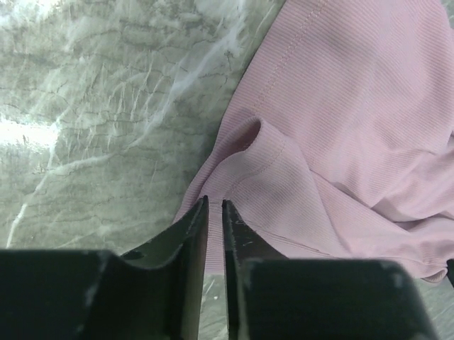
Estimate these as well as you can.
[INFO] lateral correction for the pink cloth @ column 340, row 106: right
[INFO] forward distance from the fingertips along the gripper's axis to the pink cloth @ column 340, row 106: 51mm
